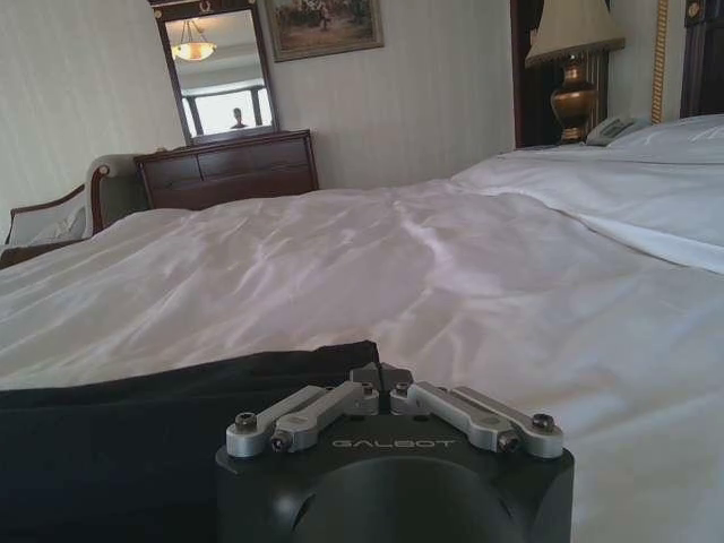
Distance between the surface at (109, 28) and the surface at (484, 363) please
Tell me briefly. About 3.73 m, straight-line.
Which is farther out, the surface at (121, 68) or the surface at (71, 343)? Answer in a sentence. The surface at (121, 68), it's more distant.
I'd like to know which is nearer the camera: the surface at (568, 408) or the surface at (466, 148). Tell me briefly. The surface at (568, 408), it seems.
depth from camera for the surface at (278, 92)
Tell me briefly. About 3.25 m.
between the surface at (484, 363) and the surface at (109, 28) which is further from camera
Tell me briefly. Looks like the surface at (109, 28).
